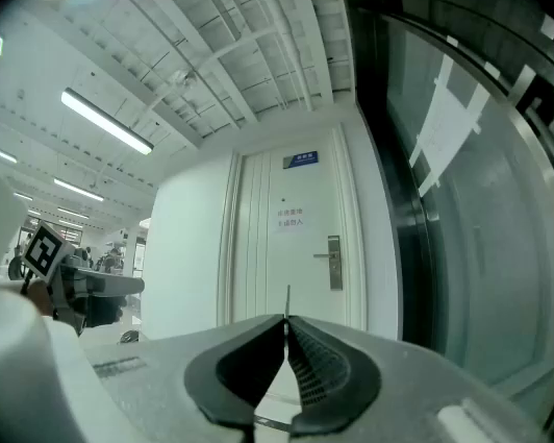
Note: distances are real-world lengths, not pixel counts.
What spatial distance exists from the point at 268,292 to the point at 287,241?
0.365m

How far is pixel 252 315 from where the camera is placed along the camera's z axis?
0.969 m

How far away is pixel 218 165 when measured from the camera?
1585 mm

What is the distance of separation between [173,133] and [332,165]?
1986 mm

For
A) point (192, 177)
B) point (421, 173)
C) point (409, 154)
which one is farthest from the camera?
point (192, 177)

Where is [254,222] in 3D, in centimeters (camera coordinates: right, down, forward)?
(-17.0, 0.7, 118.8)

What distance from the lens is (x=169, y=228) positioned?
5.395 feet

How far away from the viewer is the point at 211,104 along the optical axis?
1.556m

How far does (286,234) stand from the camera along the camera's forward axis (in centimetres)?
104.6

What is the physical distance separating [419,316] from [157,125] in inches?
124.59

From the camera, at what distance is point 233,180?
1.383m

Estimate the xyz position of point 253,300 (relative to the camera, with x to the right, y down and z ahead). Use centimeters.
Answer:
(-16.7, 54.1, 99.9)

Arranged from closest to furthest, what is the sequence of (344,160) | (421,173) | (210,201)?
(421,173)
(344,160)
(210,201)

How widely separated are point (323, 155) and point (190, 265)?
145.1 centimetres

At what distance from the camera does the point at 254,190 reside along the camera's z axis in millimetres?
1288

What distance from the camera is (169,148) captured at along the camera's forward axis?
215.7 cm

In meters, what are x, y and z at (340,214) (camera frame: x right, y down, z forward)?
(0.380, -0.048, 0.908)

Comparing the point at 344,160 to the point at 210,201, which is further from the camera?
the point at 210,201

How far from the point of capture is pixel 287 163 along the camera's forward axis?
123.0 cm

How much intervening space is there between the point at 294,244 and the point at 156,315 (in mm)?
1742

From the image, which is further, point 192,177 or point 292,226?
point 192,177

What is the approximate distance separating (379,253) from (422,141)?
22.80 inches

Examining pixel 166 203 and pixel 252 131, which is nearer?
pixel 252 131
